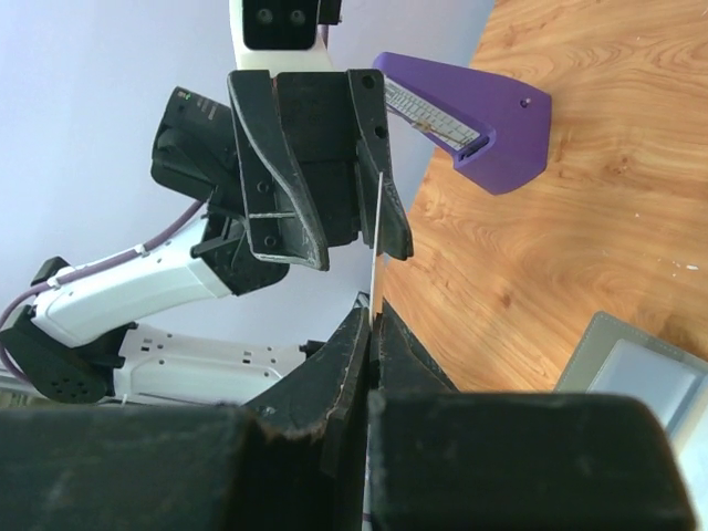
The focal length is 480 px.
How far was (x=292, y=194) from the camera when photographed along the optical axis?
221mm

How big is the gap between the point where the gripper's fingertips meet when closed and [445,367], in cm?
44.0

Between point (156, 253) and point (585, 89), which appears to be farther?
point (585, 89)

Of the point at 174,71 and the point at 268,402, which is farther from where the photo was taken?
the point at 174,71

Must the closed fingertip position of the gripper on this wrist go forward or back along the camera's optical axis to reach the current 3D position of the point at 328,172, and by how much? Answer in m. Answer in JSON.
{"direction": "forward", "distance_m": 0.122}

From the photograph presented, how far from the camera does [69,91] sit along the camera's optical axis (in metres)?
0.706

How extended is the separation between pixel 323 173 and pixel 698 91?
30.5 centimetres

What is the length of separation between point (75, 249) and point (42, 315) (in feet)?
1.210

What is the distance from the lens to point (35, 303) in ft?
1.487

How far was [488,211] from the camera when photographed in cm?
57.2

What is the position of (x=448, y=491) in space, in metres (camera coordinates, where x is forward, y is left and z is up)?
(0.030, -0.006, -0.014)

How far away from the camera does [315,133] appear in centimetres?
26.5

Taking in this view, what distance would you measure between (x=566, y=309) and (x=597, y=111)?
0.653 feet

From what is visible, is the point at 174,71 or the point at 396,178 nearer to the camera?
the point at 174,71

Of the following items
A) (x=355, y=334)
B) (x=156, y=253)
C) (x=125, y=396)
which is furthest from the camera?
(x=125, y=396)

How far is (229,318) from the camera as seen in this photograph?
2.833 ft

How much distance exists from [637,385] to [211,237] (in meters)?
0.335

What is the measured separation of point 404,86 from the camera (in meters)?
0.473

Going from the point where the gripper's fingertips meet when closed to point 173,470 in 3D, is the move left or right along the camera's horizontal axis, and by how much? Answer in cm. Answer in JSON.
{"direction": "left", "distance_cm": 1.8}

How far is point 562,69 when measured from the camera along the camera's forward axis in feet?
1.693

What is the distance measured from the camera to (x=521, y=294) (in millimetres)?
471

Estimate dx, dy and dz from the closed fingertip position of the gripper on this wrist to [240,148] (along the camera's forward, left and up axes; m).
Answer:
(0.105, 0.065, 0.079)

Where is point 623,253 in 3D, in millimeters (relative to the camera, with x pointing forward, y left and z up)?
(368, -219, 9)

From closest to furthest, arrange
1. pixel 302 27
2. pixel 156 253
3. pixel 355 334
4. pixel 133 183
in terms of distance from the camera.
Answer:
1. pixel 355 334
2. pixel 302 27
3. pixel 156 253
4. pixel 133 183

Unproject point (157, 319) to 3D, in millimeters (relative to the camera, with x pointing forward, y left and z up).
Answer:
(835, 331, -91)

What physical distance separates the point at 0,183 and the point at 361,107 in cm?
69.4
